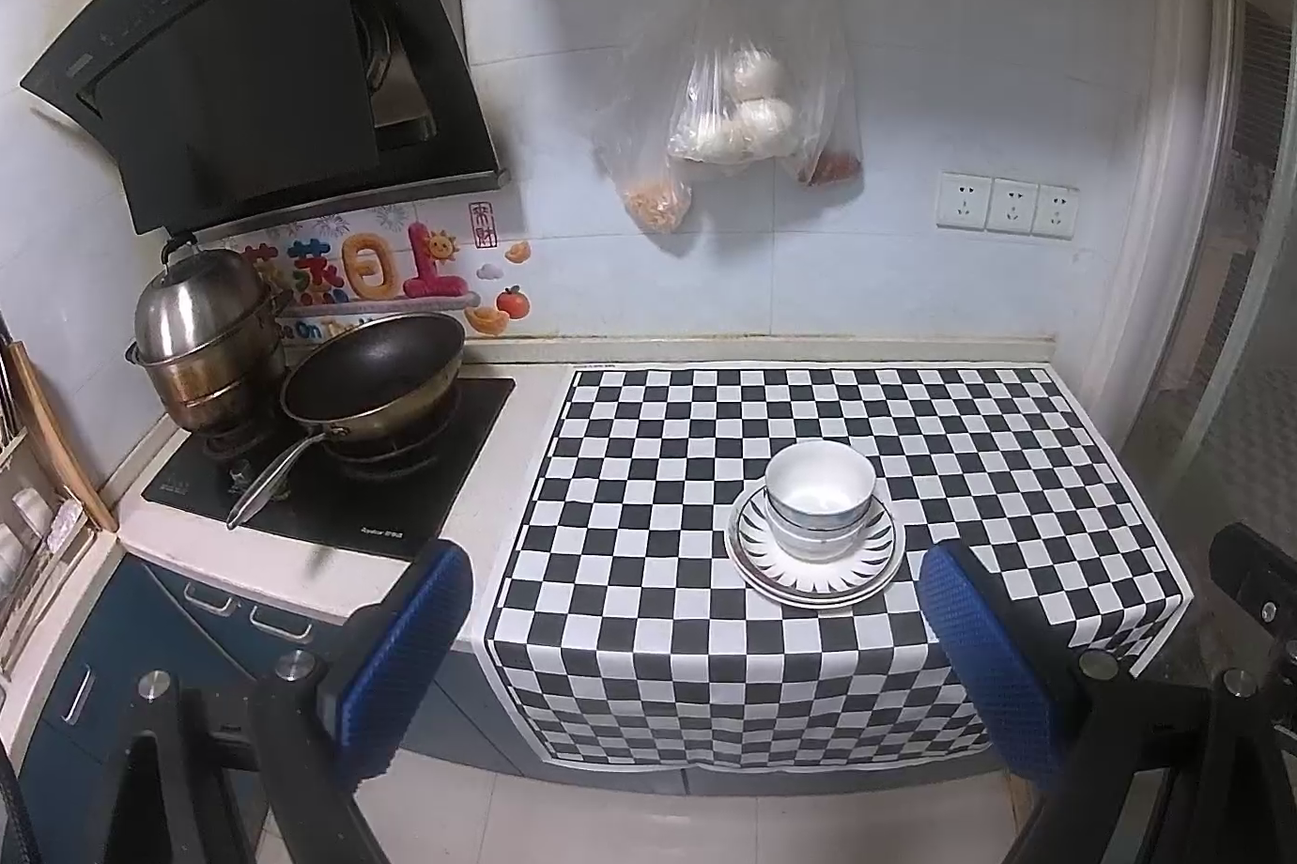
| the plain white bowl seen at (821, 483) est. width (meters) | 0.112 |
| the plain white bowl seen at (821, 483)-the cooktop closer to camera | plain white bowl |
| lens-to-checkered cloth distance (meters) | 0.544 |
